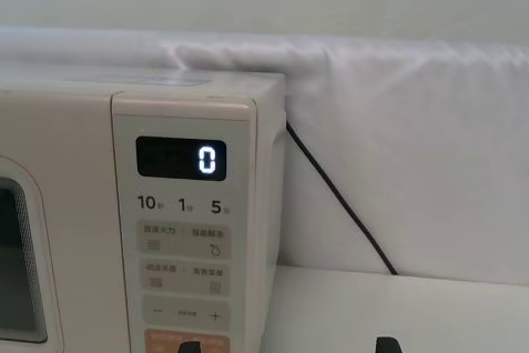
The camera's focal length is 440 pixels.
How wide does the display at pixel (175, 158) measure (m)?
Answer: 0.024 m
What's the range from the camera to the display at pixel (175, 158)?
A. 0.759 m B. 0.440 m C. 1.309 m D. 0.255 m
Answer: D
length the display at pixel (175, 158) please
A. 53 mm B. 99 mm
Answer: A
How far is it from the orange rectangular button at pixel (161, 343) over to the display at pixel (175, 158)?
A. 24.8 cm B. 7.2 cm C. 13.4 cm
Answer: C
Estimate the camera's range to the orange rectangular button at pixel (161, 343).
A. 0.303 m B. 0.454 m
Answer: A
